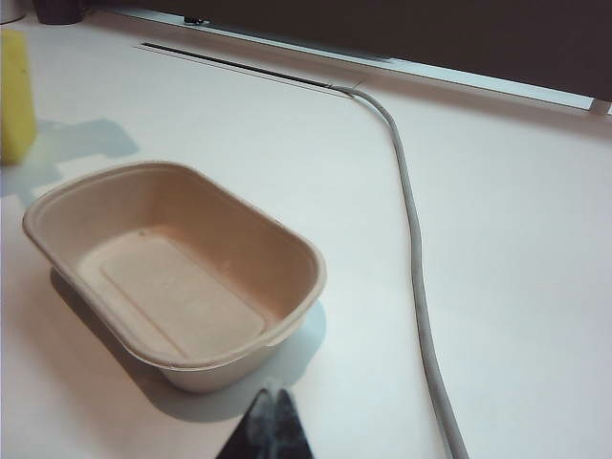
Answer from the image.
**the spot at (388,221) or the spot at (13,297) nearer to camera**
the spot at (13,297)

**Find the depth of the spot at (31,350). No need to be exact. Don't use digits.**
two hundred forty-eight millimetres

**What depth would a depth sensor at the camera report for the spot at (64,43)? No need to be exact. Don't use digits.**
seven hundred four millimetres

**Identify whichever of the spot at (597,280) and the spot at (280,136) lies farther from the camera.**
the spot at (280,136)

